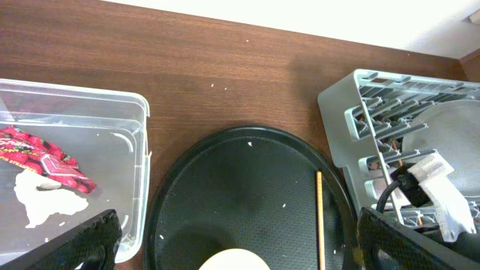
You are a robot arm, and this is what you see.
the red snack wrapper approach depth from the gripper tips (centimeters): 19
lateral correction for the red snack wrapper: left
